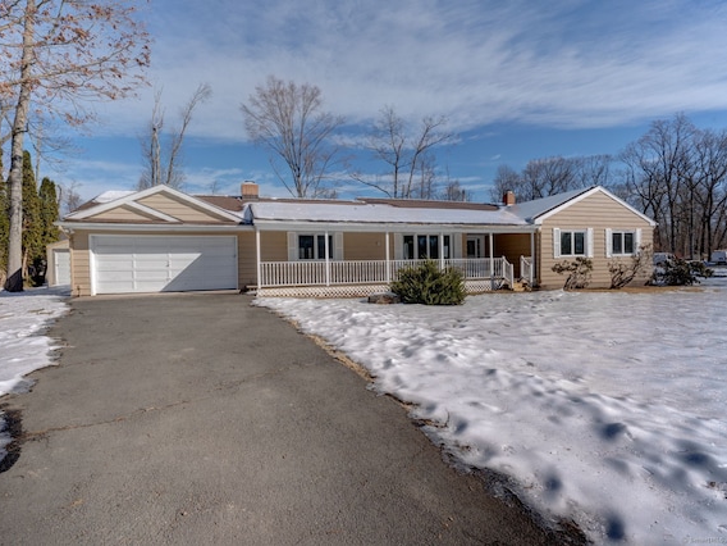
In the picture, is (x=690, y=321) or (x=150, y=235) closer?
(x=690, y=321)

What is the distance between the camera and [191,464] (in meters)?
2.67

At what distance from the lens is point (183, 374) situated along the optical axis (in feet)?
15.3

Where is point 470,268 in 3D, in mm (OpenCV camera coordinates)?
(4353, -180, 16202)

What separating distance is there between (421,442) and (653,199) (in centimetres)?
5293

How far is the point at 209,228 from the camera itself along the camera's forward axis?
13.5 meters

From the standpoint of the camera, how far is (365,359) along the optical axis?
17.5ft

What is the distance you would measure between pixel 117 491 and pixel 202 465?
1.64ft

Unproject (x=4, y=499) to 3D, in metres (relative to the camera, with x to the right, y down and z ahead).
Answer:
(-2.08, 1.31, 2.25)

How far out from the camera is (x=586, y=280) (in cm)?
1748

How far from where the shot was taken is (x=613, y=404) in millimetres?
3552

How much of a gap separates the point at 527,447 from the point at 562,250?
1667 centimetres

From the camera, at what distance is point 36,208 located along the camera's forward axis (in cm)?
2063

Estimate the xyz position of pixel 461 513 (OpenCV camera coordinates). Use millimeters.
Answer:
(540, 1329, 2193)

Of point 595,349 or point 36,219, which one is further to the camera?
point 36,219

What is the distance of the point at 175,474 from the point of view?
2536mm

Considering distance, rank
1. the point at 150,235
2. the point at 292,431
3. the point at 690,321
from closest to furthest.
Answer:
the point at 292,431, the point at 690,321, the point at 150,235

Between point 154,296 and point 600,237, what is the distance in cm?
1848

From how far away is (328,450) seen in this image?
9.48 ft

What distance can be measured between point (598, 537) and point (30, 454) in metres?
3.63

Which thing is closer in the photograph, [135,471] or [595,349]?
[135,471]

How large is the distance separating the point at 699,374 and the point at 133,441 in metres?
5.81

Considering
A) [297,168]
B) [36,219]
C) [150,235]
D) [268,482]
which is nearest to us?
[268,482]
